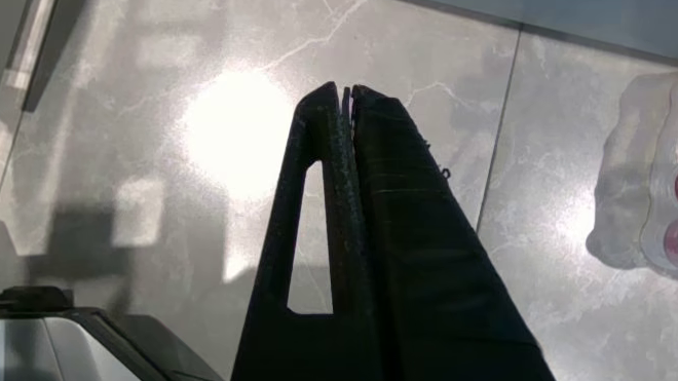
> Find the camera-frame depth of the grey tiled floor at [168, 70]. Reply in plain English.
Roughly 0.82 m.
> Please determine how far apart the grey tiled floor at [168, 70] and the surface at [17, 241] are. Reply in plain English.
roughly 0.29 m
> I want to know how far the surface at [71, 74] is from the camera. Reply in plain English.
It's roughly 0.81 m from the lens.
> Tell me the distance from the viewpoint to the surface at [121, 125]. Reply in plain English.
Around 0.82 m.
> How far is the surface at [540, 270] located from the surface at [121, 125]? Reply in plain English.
My estimate is 0.55 m.
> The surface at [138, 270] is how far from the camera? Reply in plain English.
Roughly 0.82 m from the viewpoint.
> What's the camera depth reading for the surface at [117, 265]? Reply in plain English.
Roughly 0.82 m from the viewpoint.
